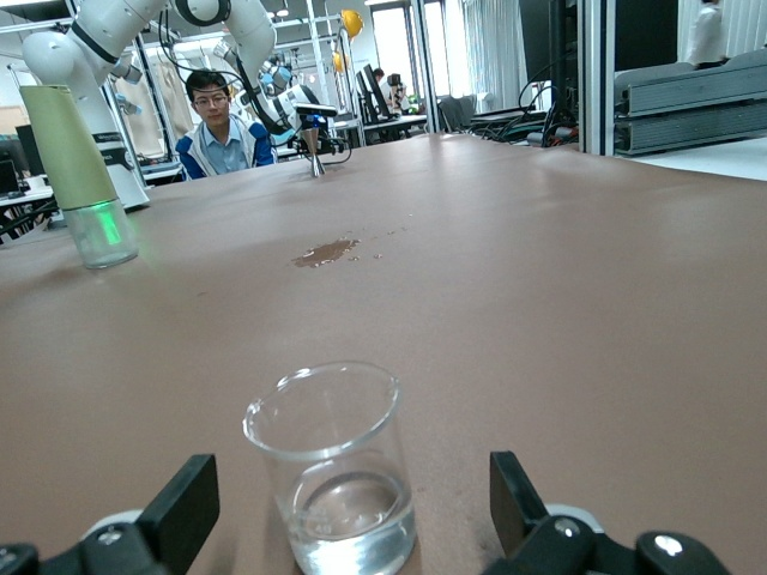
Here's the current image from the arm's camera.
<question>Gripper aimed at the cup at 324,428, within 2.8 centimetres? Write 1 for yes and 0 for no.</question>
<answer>1</answer>
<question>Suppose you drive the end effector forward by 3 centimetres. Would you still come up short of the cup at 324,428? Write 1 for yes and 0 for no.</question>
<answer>0</answer>
